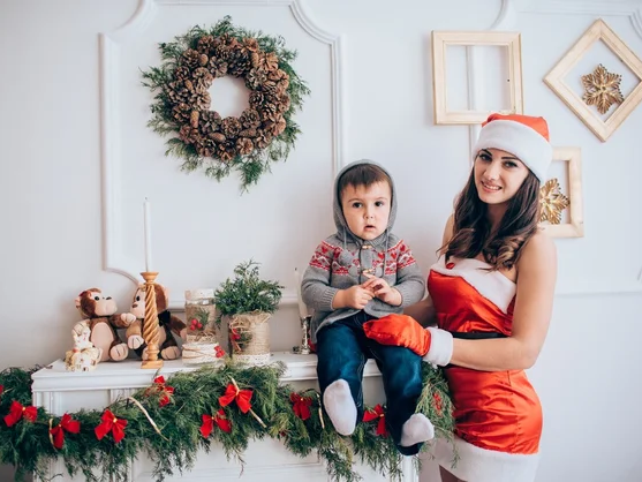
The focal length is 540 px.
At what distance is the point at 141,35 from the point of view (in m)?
2.17

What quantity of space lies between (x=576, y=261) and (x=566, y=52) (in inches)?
36.2

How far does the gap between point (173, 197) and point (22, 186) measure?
1.93ft

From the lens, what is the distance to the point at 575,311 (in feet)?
7.81

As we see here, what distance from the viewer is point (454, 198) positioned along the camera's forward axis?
85.7 inches

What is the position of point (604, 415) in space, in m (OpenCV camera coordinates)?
(1.24, 0.77, 2.39)

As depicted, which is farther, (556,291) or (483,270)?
(556,291)

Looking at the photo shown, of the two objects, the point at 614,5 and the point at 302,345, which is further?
the point at 614,5

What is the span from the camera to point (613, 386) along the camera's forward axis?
94.5 inches

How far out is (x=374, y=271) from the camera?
6.34 ft

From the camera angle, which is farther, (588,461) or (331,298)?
(588,461)

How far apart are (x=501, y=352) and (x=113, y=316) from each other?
4.58 feet

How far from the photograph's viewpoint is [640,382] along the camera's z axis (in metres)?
2.42

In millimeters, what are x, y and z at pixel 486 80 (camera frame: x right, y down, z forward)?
(714, -692, 2341)

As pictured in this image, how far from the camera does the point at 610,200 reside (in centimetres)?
242

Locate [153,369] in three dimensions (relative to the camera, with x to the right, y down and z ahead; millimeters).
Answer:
(-563, 433, 1822)

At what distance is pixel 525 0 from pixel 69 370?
2348mm

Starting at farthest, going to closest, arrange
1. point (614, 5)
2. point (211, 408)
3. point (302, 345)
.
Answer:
point (614, 5), point (302, 345), point (211, 408)

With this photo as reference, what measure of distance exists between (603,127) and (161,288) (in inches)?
78.3

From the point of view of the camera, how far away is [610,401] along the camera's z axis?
2.40 metres

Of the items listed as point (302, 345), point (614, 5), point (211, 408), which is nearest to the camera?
point (211, 408)

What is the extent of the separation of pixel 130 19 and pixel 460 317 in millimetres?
1711

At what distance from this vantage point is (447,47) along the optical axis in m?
2.31
